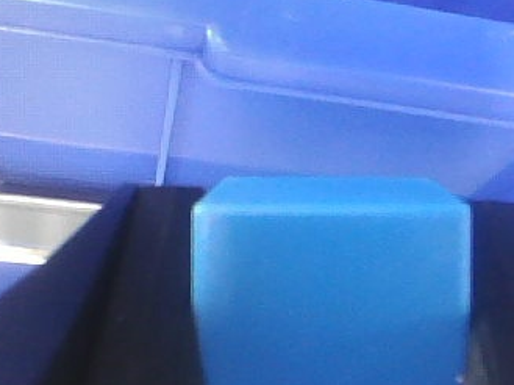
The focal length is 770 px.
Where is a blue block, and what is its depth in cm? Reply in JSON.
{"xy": [331, 282], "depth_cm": 9.4}
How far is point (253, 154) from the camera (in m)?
0.270
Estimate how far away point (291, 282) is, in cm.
9.3
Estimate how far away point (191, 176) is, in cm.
29.4
